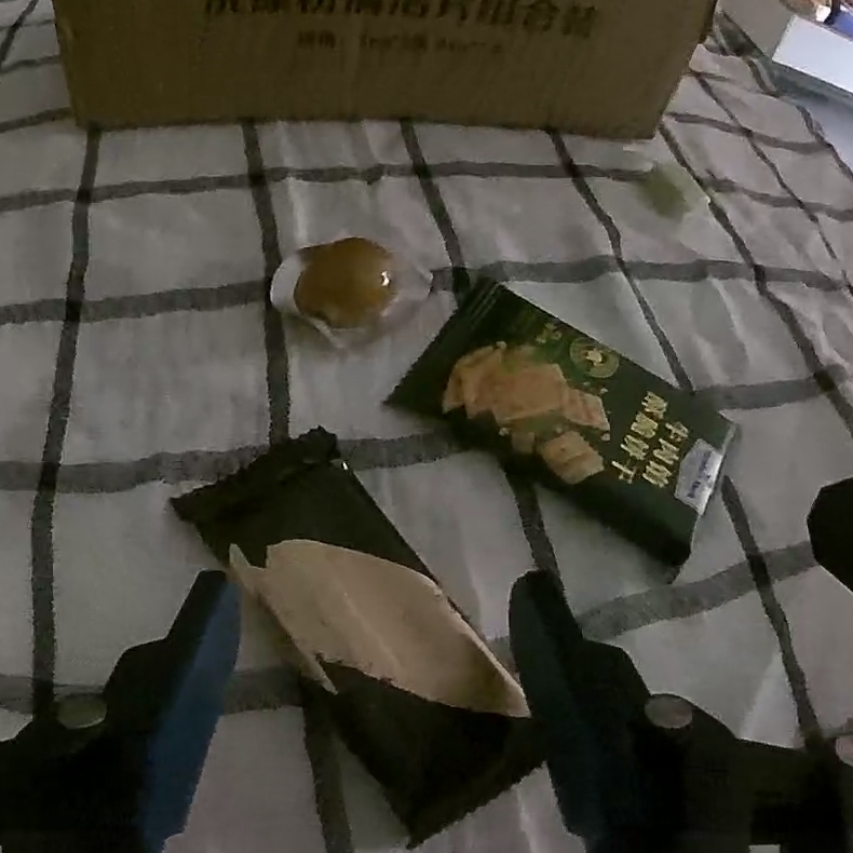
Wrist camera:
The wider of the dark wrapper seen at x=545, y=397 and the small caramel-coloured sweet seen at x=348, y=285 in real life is the dark wrapper.
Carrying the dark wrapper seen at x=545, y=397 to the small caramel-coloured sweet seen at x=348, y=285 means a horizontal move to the left in the frame.
